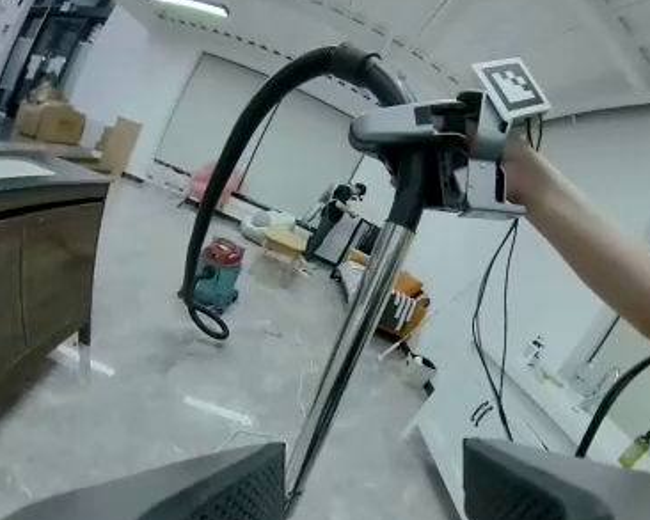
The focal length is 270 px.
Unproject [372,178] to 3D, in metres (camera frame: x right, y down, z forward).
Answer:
(0.753, -1.379, 4.467)

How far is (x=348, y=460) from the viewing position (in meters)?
1.02

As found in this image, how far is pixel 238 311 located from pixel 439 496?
1.79 metres

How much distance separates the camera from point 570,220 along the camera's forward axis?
19.1cm

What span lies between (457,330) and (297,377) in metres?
1.32

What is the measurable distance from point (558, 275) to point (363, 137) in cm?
170.9

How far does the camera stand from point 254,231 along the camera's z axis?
4.03m

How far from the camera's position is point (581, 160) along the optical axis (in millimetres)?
1419

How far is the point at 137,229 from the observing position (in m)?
2.61

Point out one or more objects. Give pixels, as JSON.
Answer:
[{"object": "metal wand", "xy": [347, 343]}]

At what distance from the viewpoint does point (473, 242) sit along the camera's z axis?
88.77 inches

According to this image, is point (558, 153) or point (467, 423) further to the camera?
point (558, 153)

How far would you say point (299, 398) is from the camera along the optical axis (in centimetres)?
133.3

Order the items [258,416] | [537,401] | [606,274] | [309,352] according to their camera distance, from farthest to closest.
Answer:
[309,352], [258,416], [537,401], [606,274]

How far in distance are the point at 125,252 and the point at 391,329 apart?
2440 millimetres

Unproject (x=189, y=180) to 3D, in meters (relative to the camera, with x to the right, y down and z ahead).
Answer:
(-2.184, -1.332, 4.276)

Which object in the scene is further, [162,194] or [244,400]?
[162,194]

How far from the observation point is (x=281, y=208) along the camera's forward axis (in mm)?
4682
